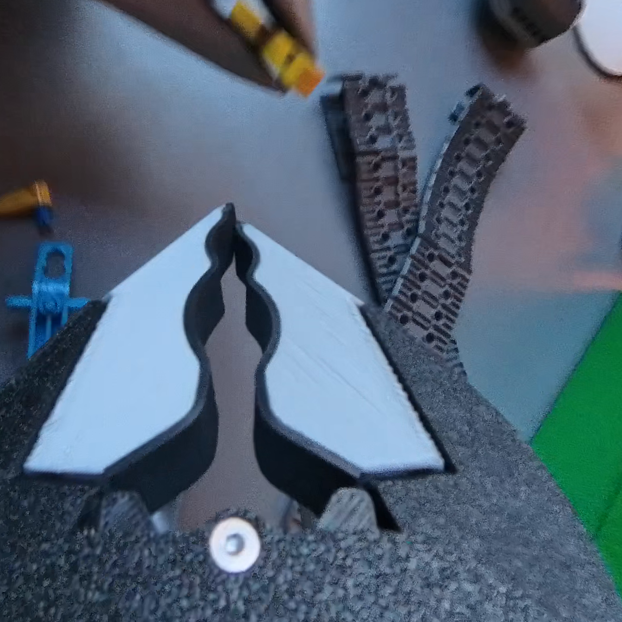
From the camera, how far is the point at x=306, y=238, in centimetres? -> Looks like 21.1 cm.
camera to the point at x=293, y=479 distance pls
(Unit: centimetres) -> About 7.7 cm from the camera.
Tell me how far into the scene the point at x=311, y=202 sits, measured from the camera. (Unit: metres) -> Approximately 0.215 m.
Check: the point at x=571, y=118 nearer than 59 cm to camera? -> Yes
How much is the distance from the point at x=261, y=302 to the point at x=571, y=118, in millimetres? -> My estimate is 323 mm.
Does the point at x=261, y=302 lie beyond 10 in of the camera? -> No
